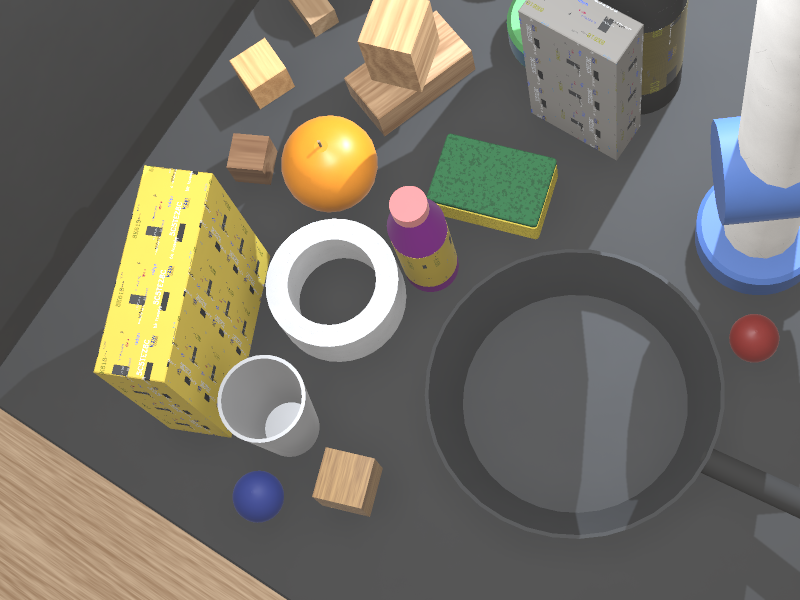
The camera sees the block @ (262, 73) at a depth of 128 cm.
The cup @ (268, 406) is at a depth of 121 cm.
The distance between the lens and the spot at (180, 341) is 106 cm.
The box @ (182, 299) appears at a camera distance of 106 cm.
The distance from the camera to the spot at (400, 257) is 117 cm.
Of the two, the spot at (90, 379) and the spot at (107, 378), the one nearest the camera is the spot at (107, 378).
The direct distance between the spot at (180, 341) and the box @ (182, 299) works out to 3 cm.
